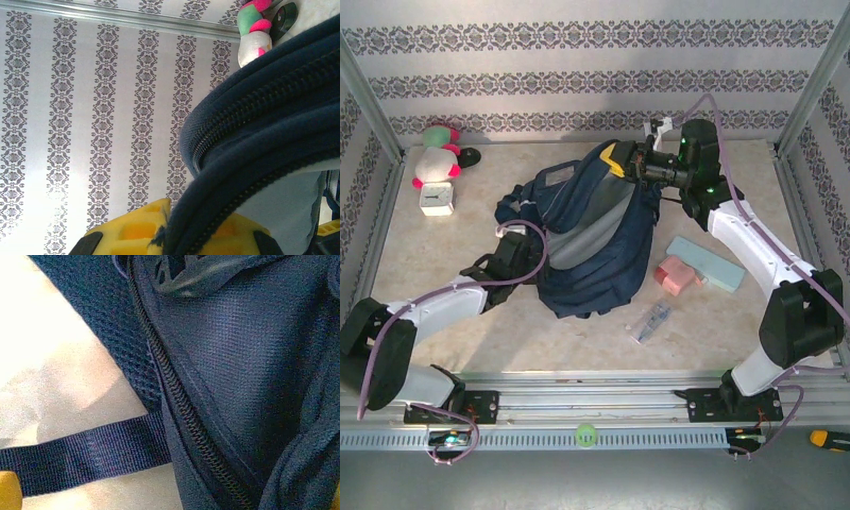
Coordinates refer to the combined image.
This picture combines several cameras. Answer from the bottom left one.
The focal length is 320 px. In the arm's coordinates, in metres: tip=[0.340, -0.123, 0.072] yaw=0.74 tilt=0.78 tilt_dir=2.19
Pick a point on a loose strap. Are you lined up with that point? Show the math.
Loose strap: pixel (63, 461)
Spot straight below the gripper: (141, 485)
Gap right in the picture ≈ -0.037 m
Gap up in the picture ≈ 0.010 m
Picture right, in the arm's axes = (cos(yaw), sin(yaw)) = (cos(0.74), sin(0.74)) = (0.738, 0.674)
Picture up, in the arm's axes = (-sin(yaw), cos(yaw)) = (-0.674, 0.738)
Move = gap right × picture right + gap up × picture up = -0.037 × (0.738, 0.674) + 0.010 × (-0.674, 0.738) = (-0.034, -0.018) m
Goal = tip + move = (0.340, -0.123) + (-0.034, -0.018) = (0.306, -0.141) m
Length of the move = √((-0.034)² + (-0.018)²) = 0.038 m
Lined up (within 0.02 m)? 0.038 ≥ 0.02, so no
